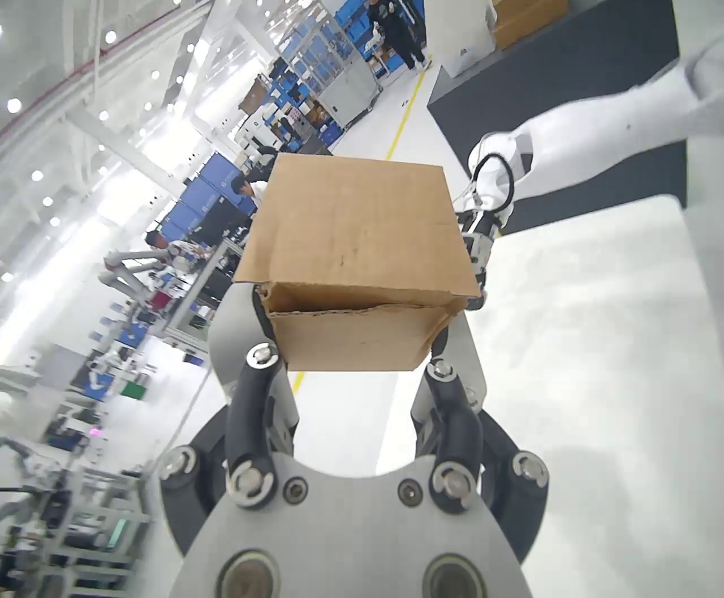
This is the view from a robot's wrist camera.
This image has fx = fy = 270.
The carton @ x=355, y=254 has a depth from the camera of 98 mm.
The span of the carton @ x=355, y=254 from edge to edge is 84 mm.
